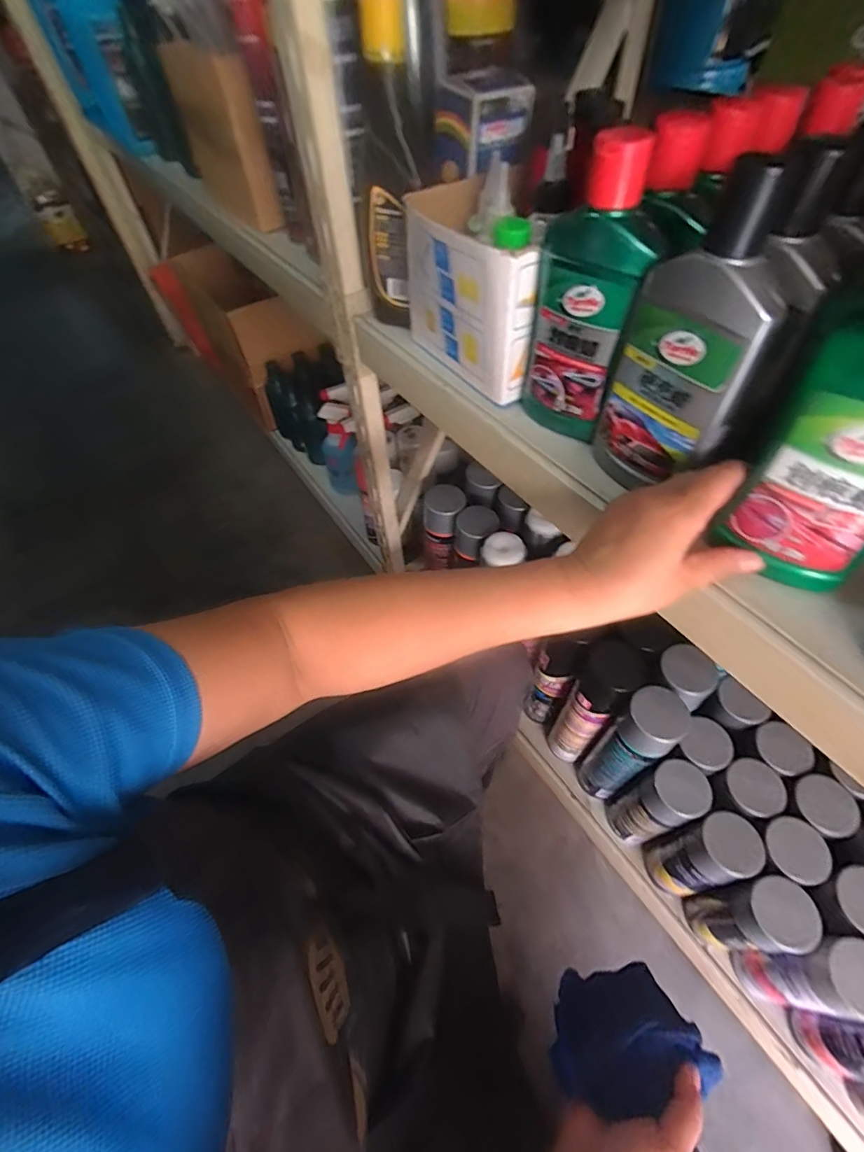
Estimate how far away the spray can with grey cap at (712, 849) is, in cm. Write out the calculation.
Edge pixels: (646, 871), (762, 839)
Actual size ≈ 14.6 cm
Size in pixels = √((762 − 646)² + (871 − 839)²) = 120 px
Focal length ≈ 490 px
Distance from the camera = focal length × actual size ÷ size in pixels = 490 × 14.6 ÷ 120 = 59.6 cm
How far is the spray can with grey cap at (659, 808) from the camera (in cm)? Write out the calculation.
Edge pixels: (610, 827), (708, 778)
Actual size ≈ 13.8 cm
Size in pixels = √((708 − 610)² + (827 − 778)²) = 110 px
Distance from the camera = focal length × actual size ÷ size in pixels = 490 × 13.8 ÷ 110 = 61.5 cm
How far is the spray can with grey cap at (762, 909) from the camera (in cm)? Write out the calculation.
Edge pixels: (684, 916), (821, 917)
Actual size ≈ 15.5 cm
Size in pixels = √((821 − 684)² + (917 − 916)²) = 137 px
Distance from the camera = focal length × actual size ÷ size in pixels = 490 × 15.5 ÷ 137 = 55.4 cm
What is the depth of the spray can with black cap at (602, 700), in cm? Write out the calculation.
Edge pixels: (636, 648), (550, 750)
Actual size ≈ 18.0 cm
Size in pixels = √((636 − 550)² + (750 − 648)²) = 133 px
Distance from the camera = focal length × actual size ÷ size in pixels = 490 × 18.0 ÷ 133 = 66.3 cm
